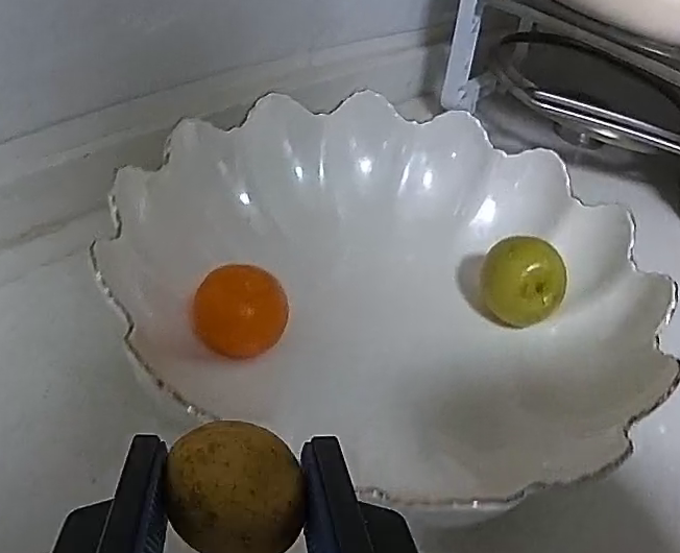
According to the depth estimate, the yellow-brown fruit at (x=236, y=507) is 10.0 centimetres from the camera.
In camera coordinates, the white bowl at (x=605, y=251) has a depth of 34.2 centimetres.
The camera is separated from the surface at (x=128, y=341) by 21.9 centimetres.
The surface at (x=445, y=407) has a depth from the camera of 30.1 centimetres.
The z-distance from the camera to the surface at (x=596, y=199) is 48.8 centimetres.
